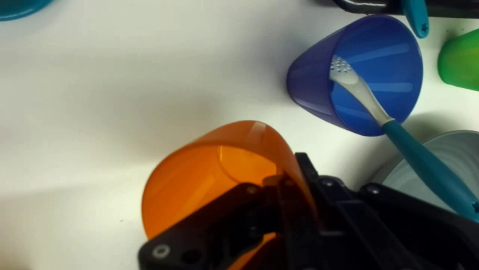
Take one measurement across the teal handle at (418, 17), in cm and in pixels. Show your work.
True size ≈ 1.6 cm
Opposite edges: (407, 20), (427, 16)
Size in pixels = √((427 - 407)² + (20 - 16)²) = 20 px
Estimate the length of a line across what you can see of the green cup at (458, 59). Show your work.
True size ≈ 5.1 cm
Opposite edges: (458, 36), (458, 86)
Size in pixels = 86 - 36 = 50 px
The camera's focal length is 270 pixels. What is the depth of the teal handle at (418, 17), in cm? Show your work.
Distance from the camera = focal length · true size / size in pixels = 270 · 1.6 / 20 = 21.6 cm
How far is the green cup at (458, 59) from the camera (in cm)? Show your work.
Distance from the camera = focal length · true size / size in pixels = 270 · 5.1 / 50 = 27.5 cm
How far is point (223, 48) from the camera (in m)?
0.223
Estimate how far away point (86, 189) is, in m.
0.208
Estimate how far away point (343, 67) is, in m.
0.211
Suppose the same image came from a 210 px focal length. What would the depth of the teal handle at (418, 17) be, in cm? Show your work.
Distance from the camera = focal length · true size / size in pixels = 210 · 1.6 / 20 = 16.8 cm
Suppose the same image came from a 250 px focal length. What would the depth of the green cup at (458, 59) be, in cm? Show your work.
Distance from the camera = focal length · true size / size in pixels = 250 · 5.1 / 50 = 25.5 cm
